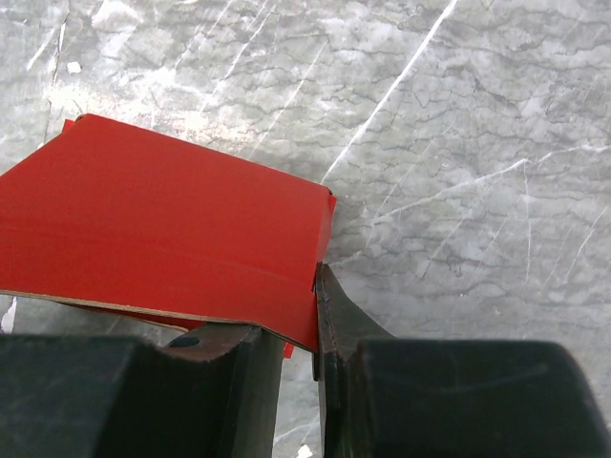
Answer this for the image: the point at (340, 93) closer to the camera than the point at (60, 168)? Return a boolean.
False
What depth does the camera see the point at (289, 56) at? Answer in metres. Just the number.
0.197
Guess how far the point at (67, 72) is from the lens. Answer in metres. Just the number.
0.191
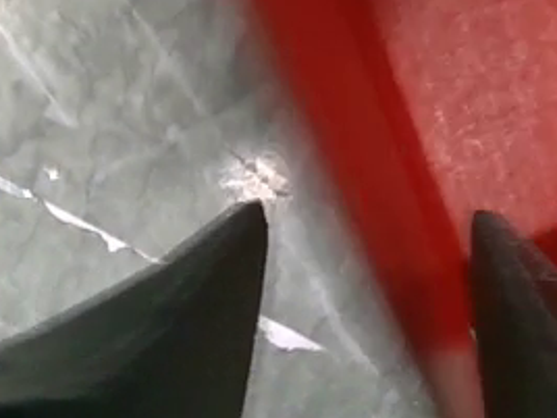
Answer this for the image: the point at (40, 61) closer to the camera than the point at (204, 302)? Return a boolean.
False
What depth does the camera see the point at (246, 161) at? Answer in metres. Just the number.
0.224
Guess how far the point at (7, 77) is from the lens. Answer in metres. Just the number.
0.208
